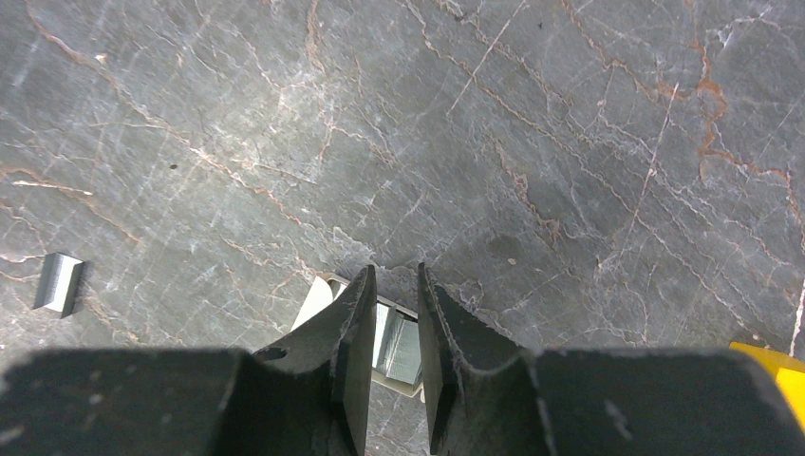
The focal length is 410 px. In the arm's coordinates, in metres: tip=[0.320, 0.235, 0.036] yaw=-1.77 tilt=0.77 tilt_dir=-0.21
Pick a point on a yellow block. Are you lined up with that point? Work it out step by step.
Yellow block: at (783, 368)
Where the gripper would land if lowered vertically: (396, 260)
Error right in the picture ~ 0.148 m
Error up in the picture ~ -0.037 m
Picture right, in the arm's axes = (cos(yaw), sin(yaw)) = (cos(-1.77), sin(-1.77)) = (-0.198, -0.980)
Picture up, in the arm's axes = (-sin(yaw), cos(yaw)) = (0.980, -0.198)
Move = error right * picture right + error up * picture up = 0.148 * (-0.198, -0.980) + (-0.037) * (0.980, -0.198) = (-0.066, -0.138) m
Goal = tip + move = (0.320, 0.235) + (-0.066, -0.138) = (0.254, 0.097) m
Distance to move = sqrt((-0.066)**2 + (-0.138)**2) = 0.153 m
Lined up (within 0.02 m)? 0.153 >= 0.02, so no
